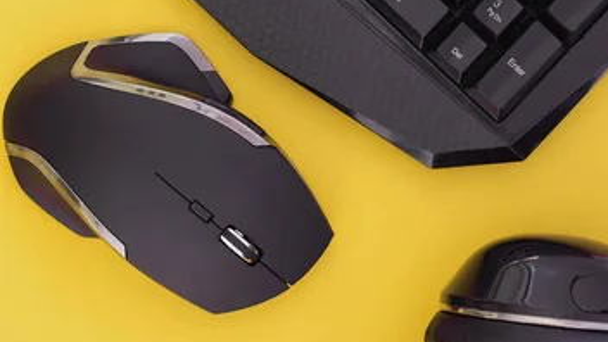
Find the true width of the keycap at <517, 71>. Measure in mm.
Approx. 16mm.
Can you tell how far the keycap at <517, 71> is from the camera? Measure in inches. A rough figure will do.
Approx. 24in.
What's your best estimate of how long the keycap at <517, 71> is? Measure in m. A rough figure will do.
Approx. 0.04m.
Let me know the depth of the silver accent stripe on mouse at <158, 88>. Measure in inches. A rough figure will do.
Approx. 24in.
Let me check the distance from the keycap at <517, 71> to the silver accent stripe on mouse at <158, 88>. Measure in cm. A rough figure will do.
Approx. 13cm.
